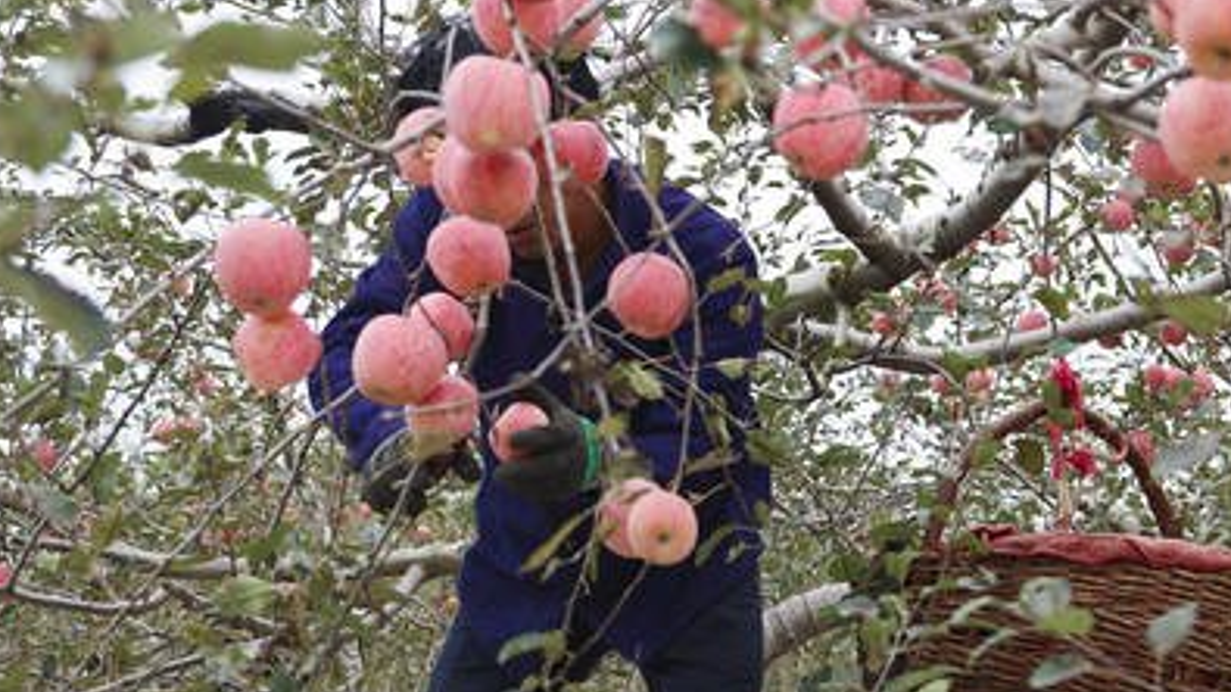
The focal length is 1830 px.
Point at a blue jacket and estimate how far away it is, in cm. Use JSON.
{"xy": [652, 425], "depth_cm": 231.2}
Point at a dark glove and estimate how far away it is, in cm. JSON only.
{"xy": [553, 453], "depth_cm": 188.0}
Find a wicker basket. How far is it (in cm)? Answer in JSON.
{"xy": [1114, 643], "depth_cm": 190.9}
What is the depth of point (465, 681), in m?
2.479
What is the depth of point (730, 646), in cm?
236.3
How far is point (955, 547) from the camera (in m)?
1.988
